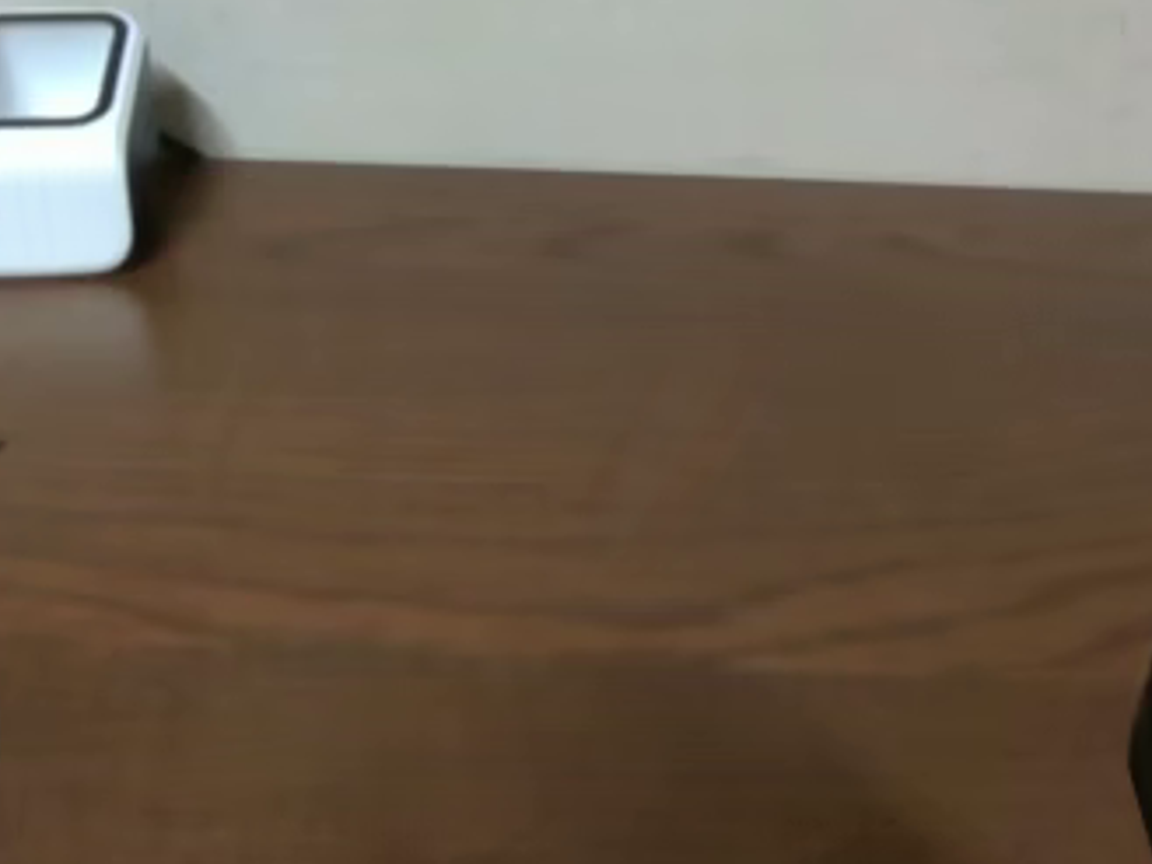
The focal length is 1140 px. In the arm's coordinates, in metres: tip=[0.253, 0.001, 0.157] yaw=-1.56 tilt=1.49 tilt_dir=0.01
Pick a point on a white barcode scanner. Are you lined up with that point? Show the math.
White barcode scanner: at (43, 141)
Where the gripper would land if lowered straight down: below the picture
Offset right in the picture ~ -0.216 m
Offset up in the picture ~ 0.382 m
Picture right, in the arm's axes = (cos(yaw), sin(yaw)) = (cos(-1.56), sin(-1.56)) = (0.011, -1.000)
Picture up, in the arm's axes = (-sin(yaw), cos(yaw)) = (1.000, 0.011)
Move = offset right * picture right + offset up * picture up = -0.216 * (0.011, -1.000) + 0.382 * (1.000, 0.011) = (0.380, 0.220) m
New position = tip + move = (0.253, 0.001) + (0.380, 0.220) = (0.633, 0.221) m
Length of the move = sqrt(0.380**2 + 0.220**2) = 0.439 m
Lined up (within 0.02 m)? 0.439 >= 0.02, so no
